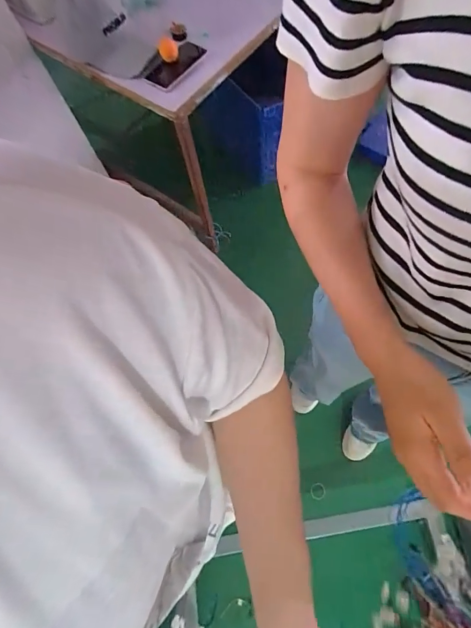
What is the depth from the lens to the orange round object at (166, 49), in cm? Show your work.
Opposite edges: (168, 36), (168, 62)
Actual size parallel to the image plane ~ 6.0 cm
Size in pixels = 62 - 36 = 26 px
Focal length ~ 370 px
Distance from the camera = focal length * actual size / size in pixels = 370 * 6.0 / 26 = 85.4 cm
